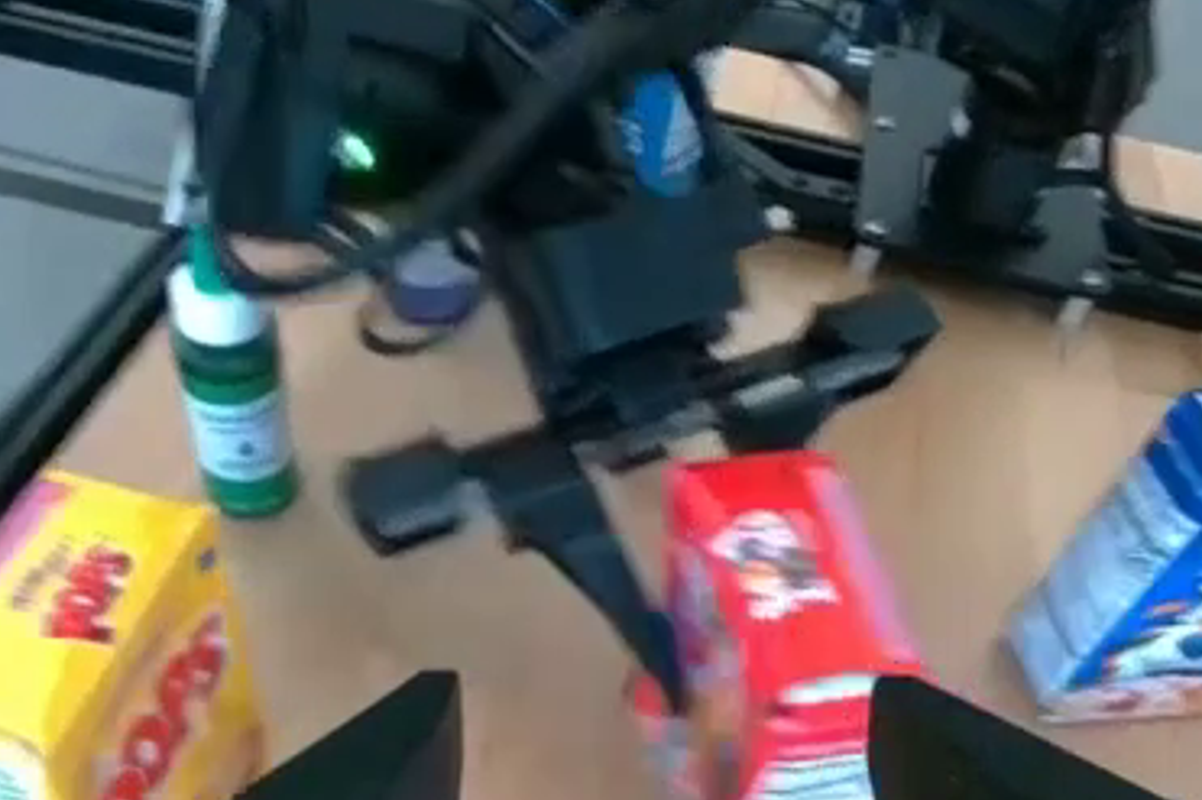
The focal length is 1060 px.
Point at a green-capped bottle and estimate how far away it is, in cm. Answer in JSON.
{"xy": [228, 348], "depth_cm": 32.8}
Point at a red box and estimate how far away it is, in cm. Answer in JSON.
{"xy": [782, 594], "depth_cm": 23.2}
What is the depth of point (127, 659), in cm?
21.9
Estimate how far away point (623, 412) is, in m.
0.30
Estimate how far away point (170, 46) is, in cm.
56.4
